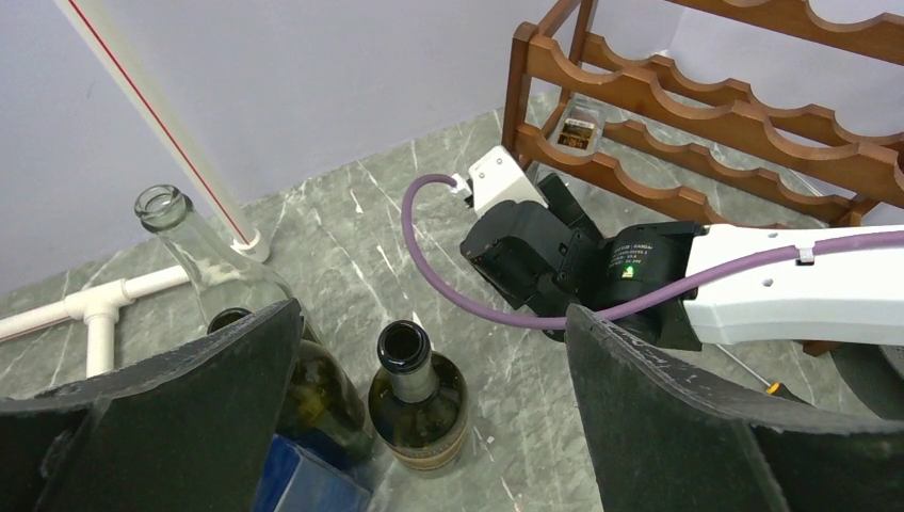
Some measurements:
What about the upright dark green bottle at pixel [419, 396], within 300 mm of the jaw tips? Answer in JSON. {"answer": true}
